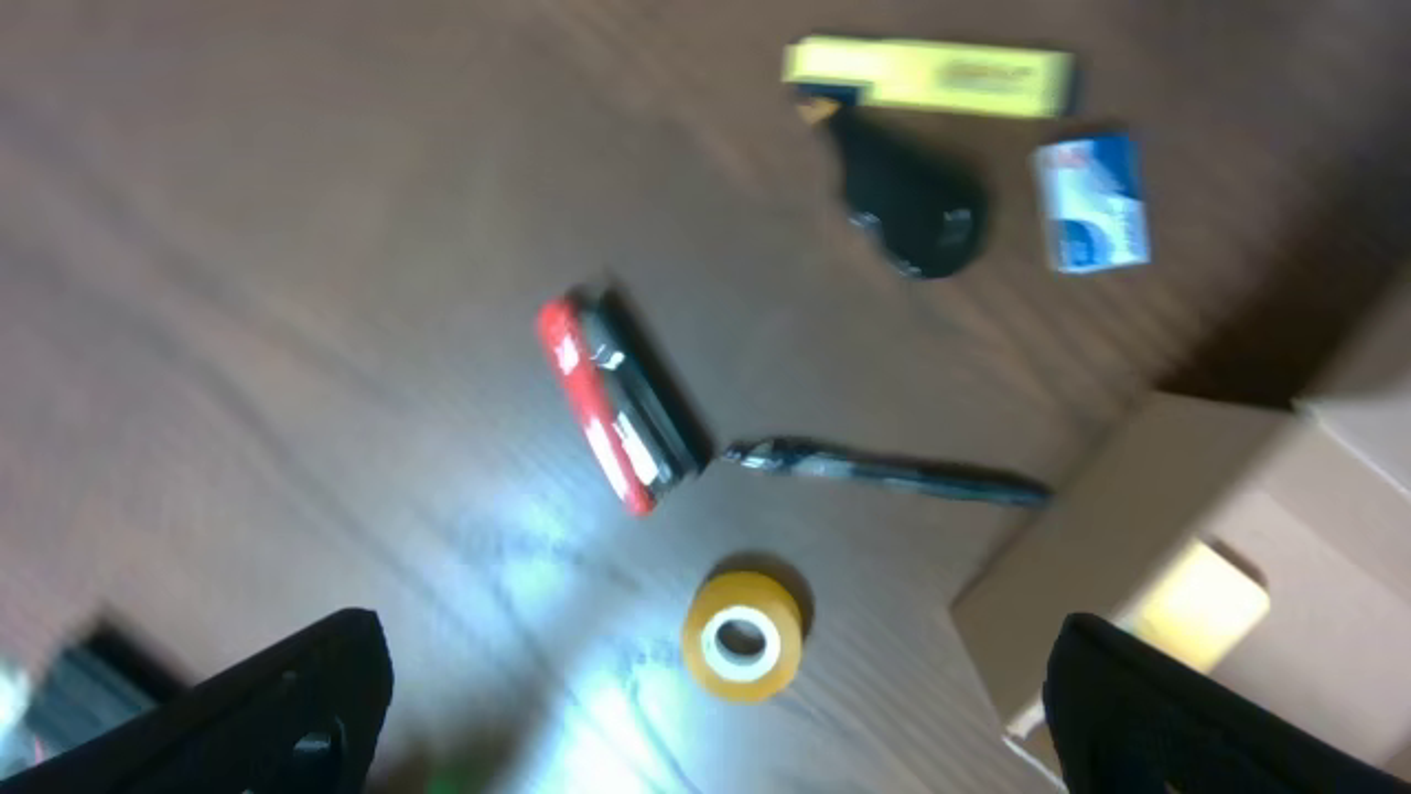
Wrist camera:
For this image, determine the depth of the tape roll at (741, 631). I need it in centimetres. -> 34.2 cm
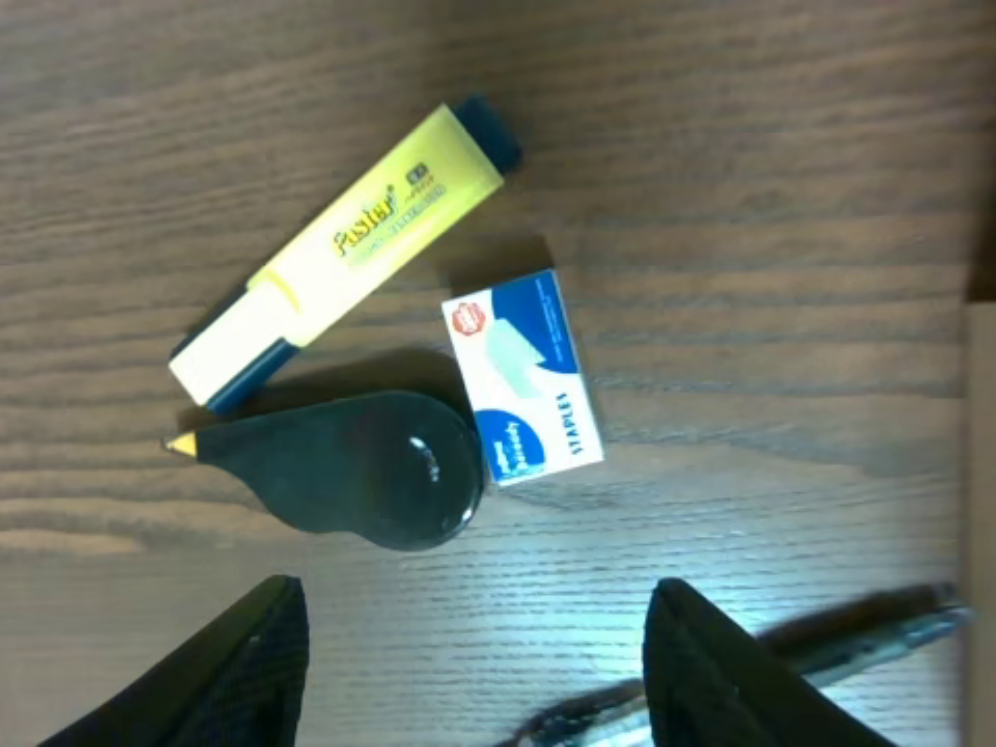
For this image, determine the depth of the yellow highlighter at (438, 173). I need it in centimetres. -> 17.5 cm
